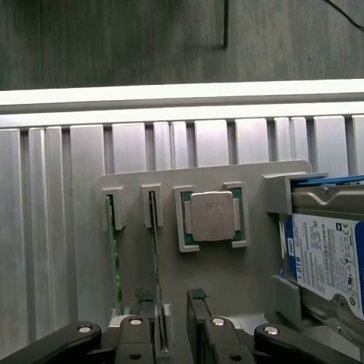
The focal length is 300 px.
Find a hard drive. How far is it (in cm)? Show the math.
Position in the image: (331, 261)
Edges: (341, 185), (341, 333)
Span in the image = 333 - 185 = 148 px
Physical span ≈ 9.9 cm
Distance from the camera = focal length · physical span / span in the image = 300 · 9.9 / 148 = 20.1 cm
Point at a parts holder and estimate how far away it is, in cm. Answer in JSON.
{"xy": [249, 300], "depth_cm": 27.9}
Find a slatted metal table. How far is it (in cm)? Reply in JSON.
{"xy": [5, 242], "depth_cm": 27.8}
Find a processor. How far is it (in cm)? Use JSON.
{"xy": [212, 216], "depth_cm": 26.5}
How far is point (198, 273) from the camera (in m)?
0.277
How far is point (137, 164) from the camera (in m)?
0.286
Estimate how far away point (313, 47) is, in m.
1.193
